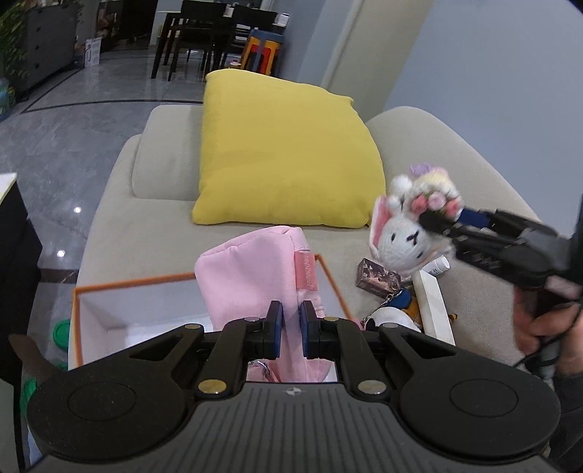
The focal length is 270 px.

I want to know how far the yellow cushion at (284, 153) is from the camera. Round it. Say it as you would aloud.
forty-seven centimetres
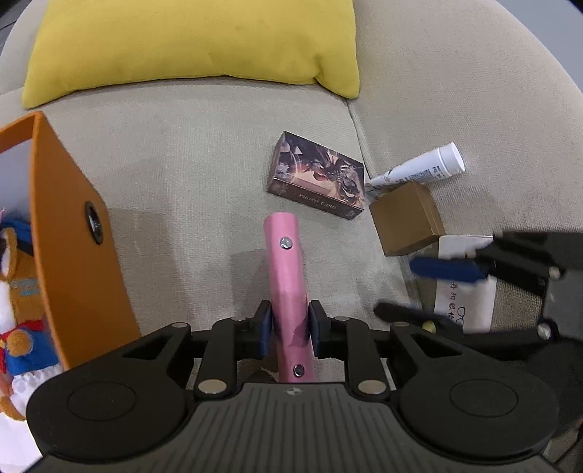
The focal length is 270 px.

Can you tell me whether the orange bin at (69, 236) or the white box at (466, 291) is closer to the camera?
the orange bin
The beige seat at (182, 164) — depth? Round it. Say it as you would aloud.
twenty-one centimetres
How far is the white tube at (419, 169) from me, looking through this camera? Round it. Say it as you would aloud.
twenty-three centimetres
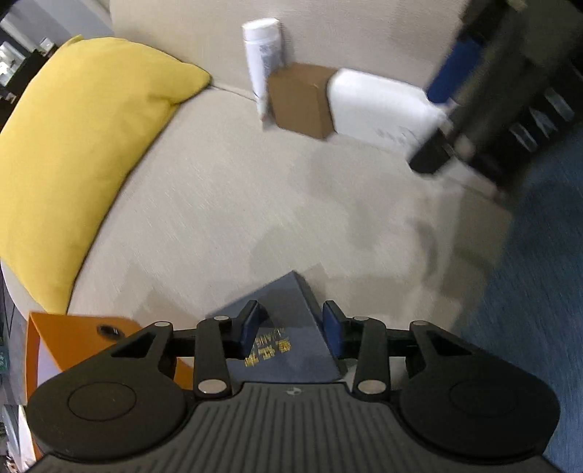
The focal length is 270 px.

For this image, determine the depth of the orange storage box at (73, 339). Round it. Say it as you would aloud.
thirteen centimetres
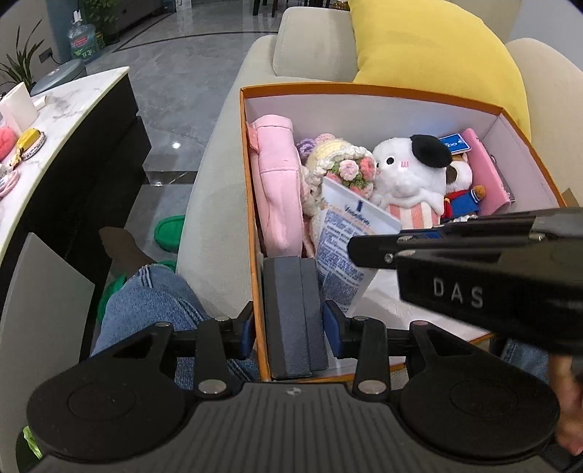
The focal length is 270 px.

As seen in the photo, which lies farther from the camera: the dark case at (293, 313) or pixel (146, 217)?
pixel (146, 217)
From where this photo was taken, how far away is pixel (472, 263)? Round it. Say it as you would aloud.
seven centimetres
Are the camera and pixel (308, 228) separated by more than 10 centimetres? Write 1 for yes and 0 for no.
1
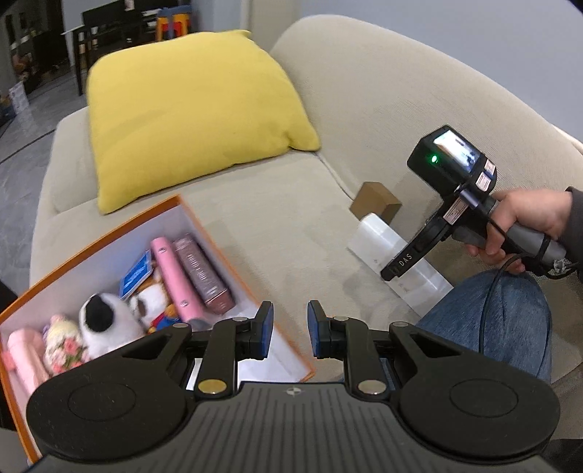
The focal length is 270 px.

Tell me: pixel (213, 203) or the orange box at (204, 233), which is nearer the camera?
the orange box at (204, 233)
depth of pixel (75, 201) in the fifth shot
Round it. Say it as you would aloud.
forty-two centimetres
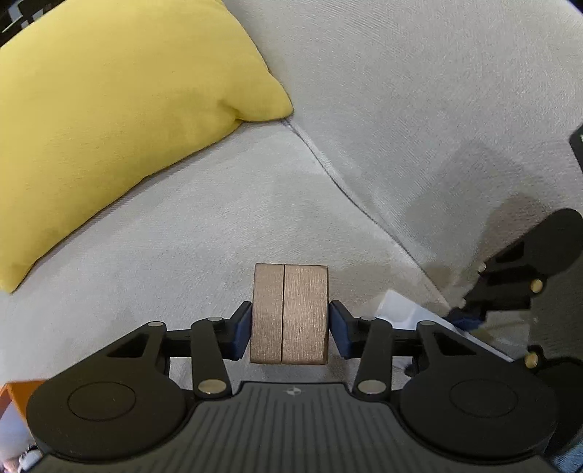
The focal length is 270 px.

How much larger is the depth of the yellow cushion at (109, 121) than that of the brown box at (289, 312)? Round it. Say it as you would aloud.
six centimetres
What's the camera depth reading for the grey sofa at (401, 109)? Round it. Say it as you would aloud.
twenty-one centimetres
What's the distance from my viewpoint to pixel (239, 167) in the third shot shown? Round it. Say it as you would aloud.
twenty-three centimetres
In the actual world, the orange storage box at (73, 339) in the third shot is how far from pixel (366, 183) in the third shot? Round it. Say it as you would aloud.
twenty-four centimetres
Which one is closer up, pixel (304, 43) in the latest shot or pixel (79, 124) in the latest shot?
pixel (79, 124) in the latest shot
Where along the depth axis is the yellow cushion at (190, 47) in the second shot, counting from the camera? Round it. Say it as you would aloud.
twenty centimetres
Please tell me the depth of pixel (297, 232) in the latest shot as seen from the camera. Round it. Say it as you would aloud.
twenty-five centimetres
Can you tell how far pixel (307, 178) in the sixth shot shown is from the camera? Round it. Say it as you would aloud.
twenty-eight centimetres
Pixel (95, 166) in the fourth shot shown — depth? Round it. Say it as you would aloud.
forty-seven centimetres
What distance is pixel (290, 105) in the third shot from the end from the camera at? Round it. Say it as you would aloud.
twenty-two centimetres
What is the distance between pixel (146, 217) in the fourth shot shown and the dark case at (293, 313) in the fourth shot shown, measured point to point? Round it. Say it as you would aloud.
seventy-five centimetres
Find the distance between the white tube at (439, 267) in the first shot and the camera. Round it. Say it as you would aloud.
forty-six centimetres
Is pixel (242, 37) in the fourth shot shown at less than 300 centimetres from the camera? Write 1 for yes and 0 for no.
1
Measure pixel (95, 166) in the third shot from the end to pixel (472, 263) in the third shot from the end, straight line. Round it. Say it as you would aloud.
sixty-eight centimetres
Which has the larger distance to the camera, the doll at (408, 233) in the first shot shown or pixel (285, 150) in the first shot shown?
pixel (285, 150) in the first shot shown
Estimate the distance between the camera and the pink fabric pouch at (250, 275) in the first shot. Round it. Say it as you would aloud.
fourteen centimetres
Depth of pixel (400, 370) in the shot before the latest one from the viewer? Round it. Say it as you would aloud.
eight centimetres
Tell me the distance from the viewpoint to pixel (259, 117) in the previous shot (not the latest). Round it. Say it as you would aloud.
forty-four centimetres
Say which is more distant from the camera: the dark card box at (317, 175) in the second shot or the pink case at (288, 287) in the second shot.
the dark card box
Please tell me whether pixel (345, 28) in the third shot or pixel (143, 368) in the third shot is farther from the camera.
pixel (345, 28) in the third shot
